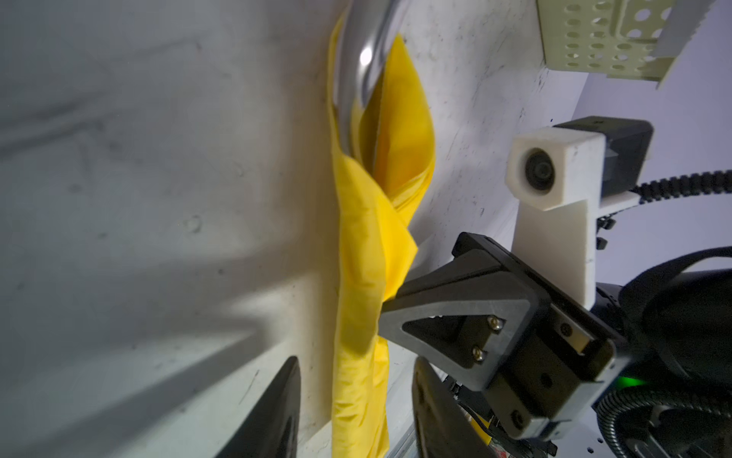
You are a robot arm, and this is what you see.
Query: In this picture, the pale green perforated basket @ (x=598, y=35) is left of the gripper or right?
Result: Right.
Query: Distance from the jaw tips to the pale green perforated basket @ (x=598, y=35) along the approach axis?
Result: About 158 mm.
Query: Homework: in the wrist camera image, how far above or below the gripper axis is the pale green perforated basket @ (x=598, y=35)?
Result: 119 mm up.
